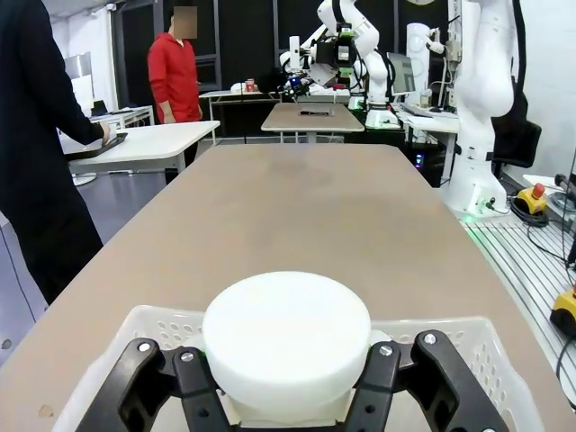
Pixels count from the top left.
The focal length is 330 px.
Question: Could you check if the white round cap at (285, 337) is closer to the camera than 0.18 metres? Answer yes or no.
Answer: yes

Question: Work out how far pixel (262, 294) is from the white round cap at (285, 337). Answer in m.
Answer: 0.021 metres

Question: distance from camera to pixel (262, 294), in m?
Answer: 0.105 metres

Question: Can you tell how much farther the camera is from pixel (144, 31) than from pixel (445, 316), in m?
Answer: 3.691 metres

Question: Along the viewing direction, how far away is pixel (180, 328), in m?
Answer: 0.239 metres

